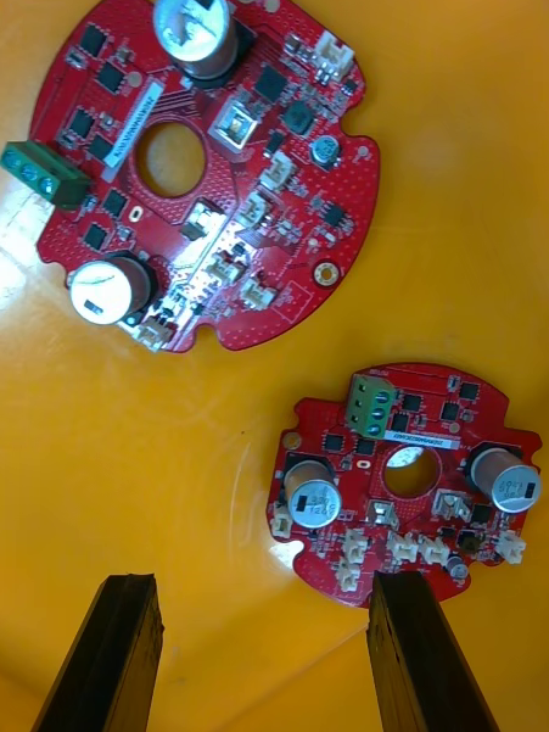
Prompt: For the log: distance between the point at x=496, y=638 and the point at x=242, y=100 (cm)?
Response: 18.9 centimetres

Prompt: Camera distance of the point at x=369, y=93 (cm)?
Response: 12.5 centimetres

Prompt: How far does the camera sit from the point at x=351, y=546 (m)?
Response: 0.158 metres

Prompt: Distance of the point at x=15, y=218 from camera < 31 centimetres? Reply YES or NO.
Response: YES

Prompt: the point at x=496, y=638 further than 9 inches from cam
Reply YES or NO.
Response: NO

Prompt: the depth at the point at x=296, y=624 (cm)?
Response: 19.6 centimetres

